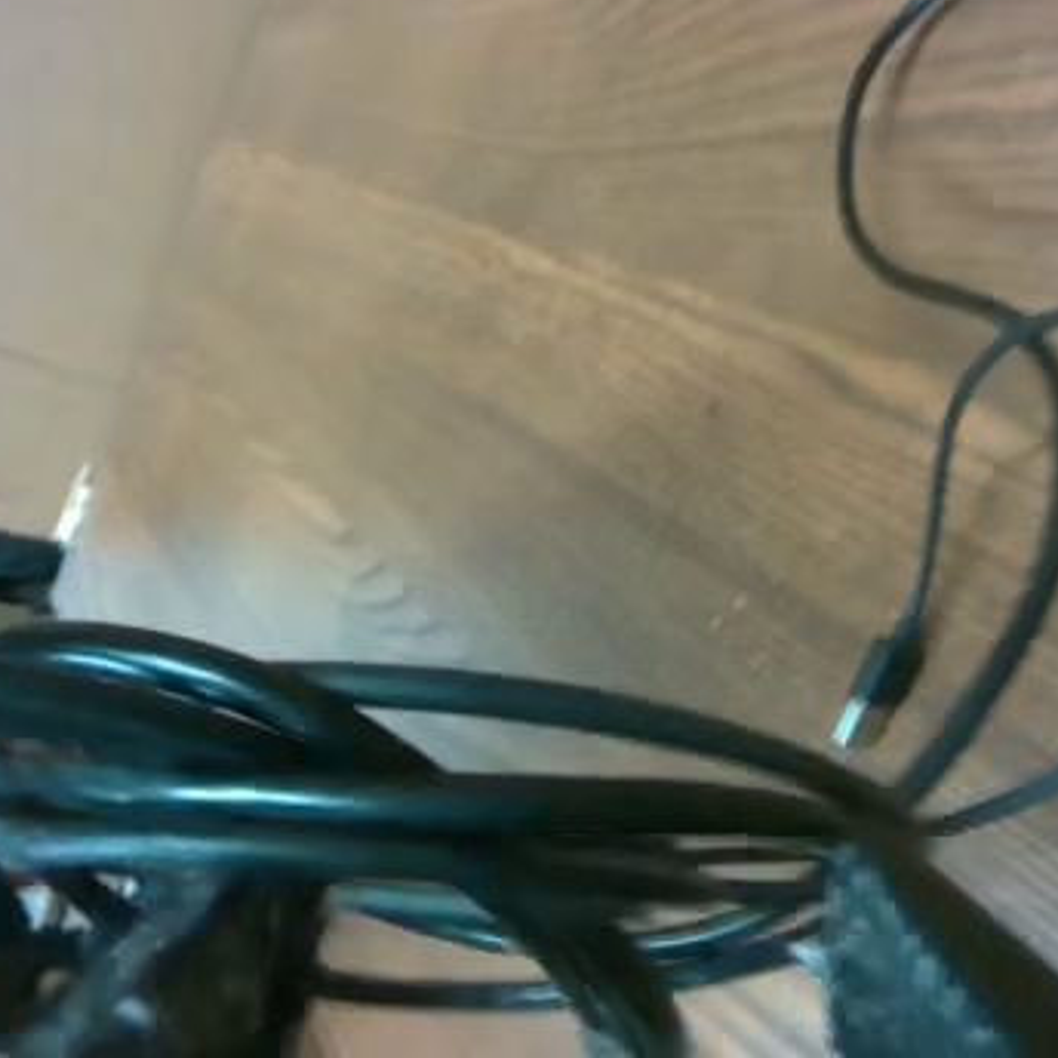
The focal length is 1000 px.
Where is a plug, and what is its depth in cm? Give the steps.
Location: (896, 656)
Edge pixels: (853, 744), (912, 626)
Apparent size = sqrt((912 - 853)^2 + (744 - 626)^2) = 132 px
Real size ≈ 3.5 cm
Distance from the camera = focal length * real size / apparent size = 1000 * 3.5 / 132 = 26.5 cm
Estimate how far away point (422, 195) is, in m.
0.53
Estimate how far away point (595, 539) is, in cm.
36.3
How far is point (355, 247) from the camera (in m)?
0.58
